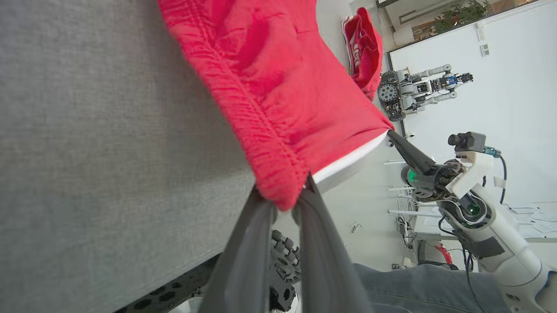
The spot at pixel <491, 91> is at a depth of 2898 mm.
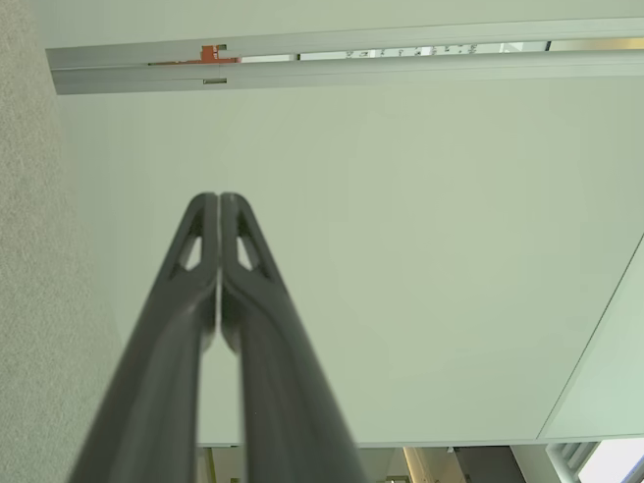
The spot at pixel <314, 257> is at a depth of 862 mm.
